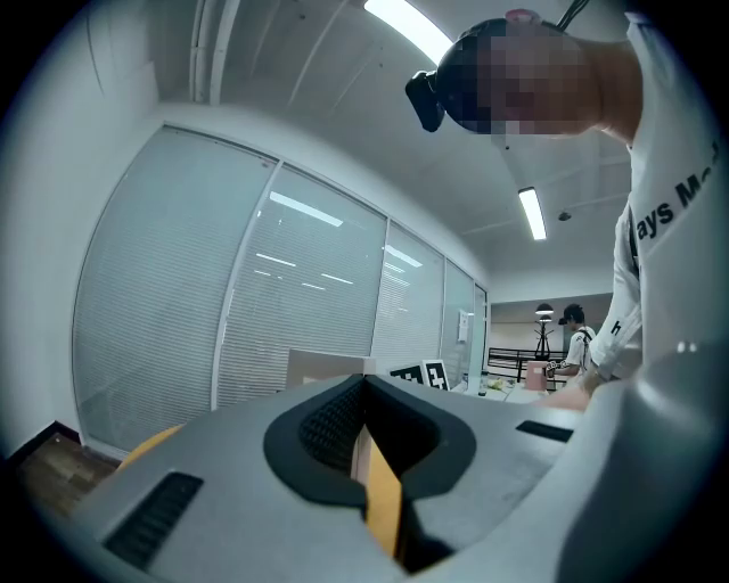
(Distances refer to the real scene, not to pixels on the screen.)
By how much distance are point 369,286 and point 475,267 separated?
2.616m

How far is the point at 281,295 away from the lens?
1.041 metres

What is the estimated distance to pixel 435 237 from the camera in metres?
2.201

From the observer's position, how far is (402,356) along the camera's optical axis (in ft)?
5.362

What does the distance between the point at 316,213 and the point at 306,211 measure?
0.237 feet

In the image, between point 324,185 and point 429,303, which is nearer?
point 324,185

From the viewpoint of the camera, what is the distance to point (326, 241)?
1.252 metres

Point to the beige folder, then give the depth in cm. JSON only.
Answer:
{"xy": [326, 368], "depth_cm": 34.6}

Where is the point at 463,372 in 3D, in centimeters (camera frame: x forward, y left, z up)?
(244.5, -161.1, -135.7)

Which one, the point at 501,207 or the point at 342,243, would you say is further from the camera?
the point at 501,207

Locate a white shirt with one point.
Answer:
(671, 216)

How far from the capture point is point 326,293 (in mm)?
1223

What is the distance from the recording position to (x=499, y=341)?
3375 mm

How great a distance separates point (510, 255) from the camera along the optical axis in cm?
318.0

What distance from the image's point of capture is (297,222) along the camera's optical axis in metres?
1.133

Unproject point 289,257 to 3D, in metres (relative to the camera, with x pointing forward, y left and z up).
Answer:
(1.088, 0.502, 0.219)

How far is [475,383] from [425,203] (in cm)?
228.0

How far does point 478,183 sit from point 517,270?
2.183 metres

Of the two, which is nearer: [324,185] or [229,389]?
[229,389]
